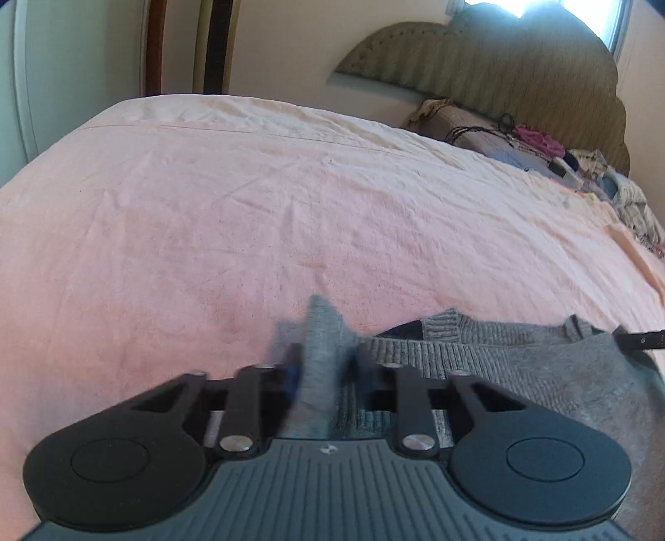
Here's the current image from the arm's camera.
**Question:** How much further from the lens than the surface at <297, 122> is the surface at <358, 31> (cm)?
**Answer:** about 48.6 cm

**Question:** distance camera the surface at <243, 274>
I need it in cm.
**Answer:** about 18.6 cm

**Question:** So how much further back is the surface at <368, 116> than the surface at <533, 313>, then (cm)?
**Answer:** about 91.3 cm

**Question:** Depth reading at the surface at <366, 65> (cm)?
**Answer:** about 96.6 cm

**Question:** How far from the camera would you say the surface at <394, 516> is (cm)?
**Answer:** about 4.0 cm

**Question:** Please compute the straight-line distance between the surface at <394, 516> and the surface at <243, 274>. I need it in cm.
**Answer:** about 16.4 cm

